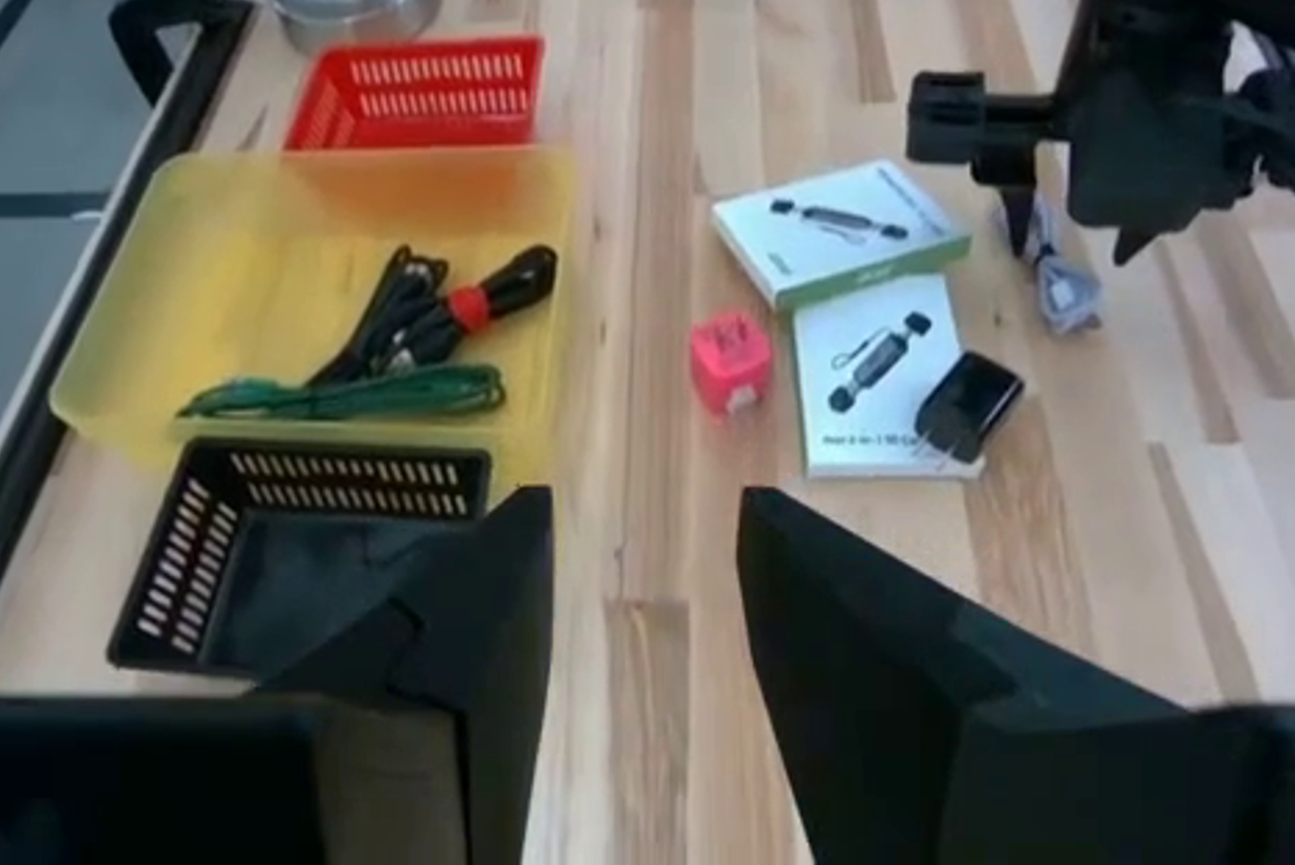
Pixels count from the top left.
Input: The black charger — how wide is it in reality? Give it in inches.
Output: About 1.2 inches, judging by the image.
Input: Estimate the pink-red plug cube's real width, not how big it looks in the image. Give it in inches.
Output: I'd say 1.5 inches.
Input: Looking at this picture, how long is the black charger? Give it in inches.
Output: Best guess, 1.8 inches.
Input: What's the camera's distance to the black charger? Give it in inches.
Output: Roughly 16.1 inches from the viewpoint.
